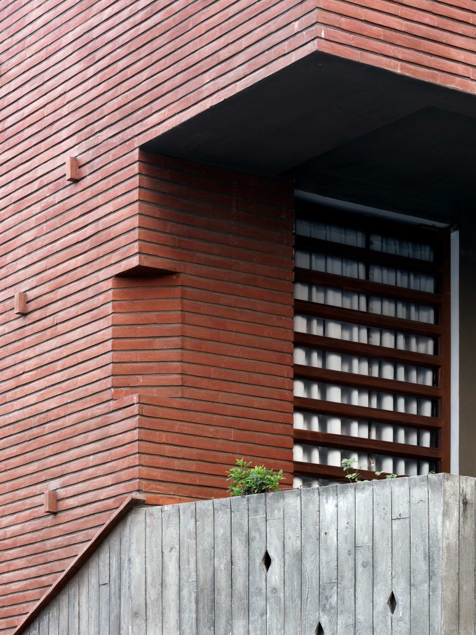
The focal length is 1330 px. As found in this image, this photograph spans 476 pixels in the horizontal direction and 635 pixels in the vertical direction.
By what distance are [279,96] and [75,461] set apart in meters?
3.89

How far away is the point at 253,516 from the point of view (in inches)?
387

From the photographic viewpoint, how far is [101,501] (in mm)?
11722

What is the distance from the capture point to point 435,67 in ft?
34.8

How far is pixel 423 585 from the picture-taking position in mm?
8432

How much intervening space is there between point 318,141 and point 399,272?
9.37 ft

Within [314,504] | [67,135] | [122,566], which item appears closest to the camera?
[314,504]

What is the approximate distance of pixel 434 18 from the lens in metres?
10.7

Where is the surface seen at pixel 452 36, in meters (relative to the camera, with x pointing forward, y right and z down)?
(10.77, 1.74, -2.28)

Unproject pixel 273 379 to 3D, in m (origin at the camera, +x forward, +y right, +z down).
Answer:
(12.47, 0.34, 0.58)

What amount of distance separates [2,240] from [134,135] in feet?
8.26

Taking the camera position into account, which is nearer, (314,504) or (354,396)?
(314,504)

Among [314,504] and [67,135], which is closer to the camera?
[314,504]

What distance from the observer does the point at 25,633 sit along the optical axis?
12339 millimetres

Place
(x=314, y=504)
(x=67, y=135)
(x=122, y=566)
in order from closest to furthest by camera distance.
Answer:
(x=314, y=504)
(x=122, y=566)
(x=67, y=135)

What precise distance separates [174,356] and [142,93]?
7.87 ft

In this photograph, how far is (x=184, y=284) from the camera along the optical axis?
12097mm

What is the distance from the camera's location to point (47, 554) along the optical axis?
12.3 metres

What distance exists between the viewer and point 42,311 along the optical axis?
13.1 m

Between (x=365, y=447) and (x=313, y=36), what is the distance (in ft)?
16.2

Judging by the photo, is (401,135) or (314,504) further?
(401,135)

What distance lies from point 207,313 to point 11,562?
314 cm

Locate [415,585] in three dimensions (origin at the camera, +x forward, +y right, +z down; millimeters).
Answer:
(8487, 1129, 1706)
